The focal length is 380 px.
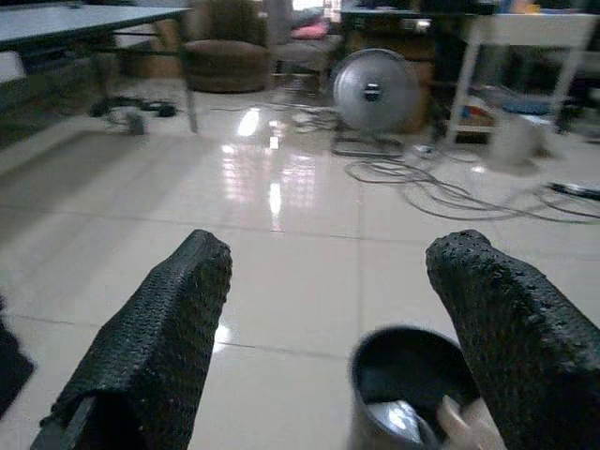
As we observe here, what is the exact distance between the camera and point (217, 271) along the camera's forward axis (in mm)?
92

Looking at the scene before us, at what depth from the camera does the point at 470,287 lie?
8.3 cm

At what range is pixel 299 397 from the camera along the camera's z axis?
2.893 ft

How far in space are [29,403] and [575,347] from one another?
44.88 inches

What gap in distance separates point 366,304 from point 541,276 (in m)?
1.070

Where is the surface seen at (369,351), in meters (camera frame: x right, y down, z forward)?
(0.134, 0.246, 0.731)

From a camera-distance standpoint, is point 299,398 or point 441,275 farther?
point 299,398

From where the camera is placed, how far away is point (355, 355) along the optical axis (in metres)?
0.690

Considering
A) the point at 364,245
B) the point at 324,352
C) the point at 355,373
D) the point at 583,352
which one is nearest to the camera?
the point at 583,352

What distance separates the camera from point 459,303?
3.46 inches

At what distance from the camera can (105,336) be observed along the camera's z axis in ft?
0.214

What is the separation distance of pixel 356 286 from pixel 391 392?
1.317 feet

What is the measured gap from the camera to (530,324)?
0.065 meters

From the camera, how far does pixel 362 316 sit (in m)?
1.073

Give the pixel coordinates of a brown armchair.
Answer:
(225,47)

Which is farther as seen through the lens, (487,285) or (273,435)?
(273,435)

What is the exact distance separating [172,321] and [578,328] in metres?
0.067

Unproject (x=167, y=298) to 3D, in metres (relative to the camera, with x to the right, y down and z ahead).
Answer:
(-0.024, 0.013, 0.068)
